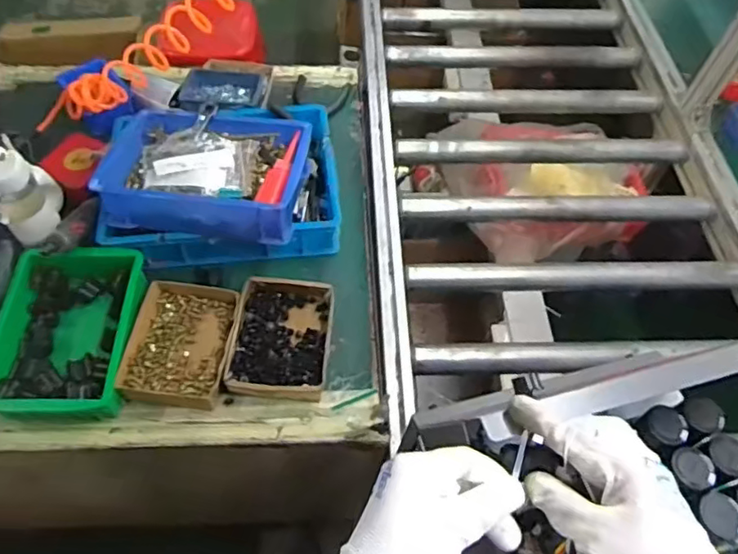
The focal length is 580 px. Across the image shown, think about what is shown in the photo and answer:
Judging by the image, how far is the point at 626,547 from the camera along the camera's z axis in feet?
1.10

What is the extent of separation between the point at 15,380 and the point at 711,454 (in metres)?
0.82

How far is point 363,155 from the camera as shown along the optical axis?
109.8 cm

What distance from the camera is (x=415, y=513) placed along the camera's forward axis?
0.36 metres

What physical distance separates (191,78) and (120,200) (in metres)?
0.39

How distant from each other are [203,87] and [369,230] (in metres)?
0.45

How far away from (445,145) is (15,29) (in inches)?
61.68

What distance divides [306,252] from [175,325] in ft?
0.78

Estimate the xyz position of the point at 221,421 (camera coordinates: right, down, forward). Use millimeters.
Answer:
(-208, 202, 816)

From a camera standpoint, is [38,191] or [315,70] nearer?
[38,191]

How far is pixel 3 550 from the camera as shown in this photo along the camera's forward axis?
53.72 inches

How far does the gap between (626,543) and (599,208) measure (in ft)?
2.93

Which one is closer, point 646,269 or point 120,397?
point 120,397

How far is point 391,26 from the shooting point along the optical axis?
4.694ft

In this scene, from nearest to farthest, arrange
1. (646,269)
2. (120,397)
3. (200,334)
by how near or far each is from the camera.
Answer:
(120,397), (200,334), (646,269)

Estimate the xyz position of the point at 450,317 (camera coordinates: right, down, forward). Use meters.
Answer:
(0.253, 0.125, 1.831)

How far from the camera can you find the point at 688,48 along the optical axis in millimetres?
1452

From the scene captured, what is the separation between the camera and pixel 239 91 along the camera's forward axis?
1116mm

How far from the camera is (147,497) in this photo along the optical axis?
3.663 feet

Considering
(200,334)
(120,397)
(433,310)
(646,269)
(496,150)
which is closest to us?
(120,397)

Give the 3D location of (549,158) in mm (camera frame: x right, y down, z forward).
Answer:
(373, -247, 1205)

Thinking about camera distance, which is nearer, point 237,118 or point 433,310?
point 237,118

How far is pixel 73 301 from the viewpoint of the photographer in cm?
91.1
